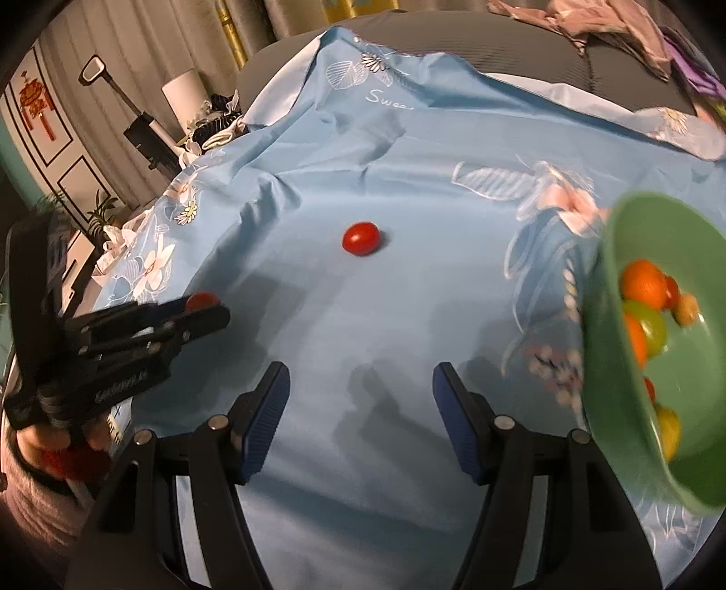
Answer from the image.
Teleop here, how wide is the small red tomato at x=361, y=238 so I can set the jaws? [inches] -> 1.2 inches
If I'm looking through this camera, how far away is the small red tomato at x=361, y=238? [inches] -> 8.2 inches
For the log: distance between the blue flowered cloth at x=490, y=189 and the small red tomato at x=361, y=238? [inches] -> 4.7 inches
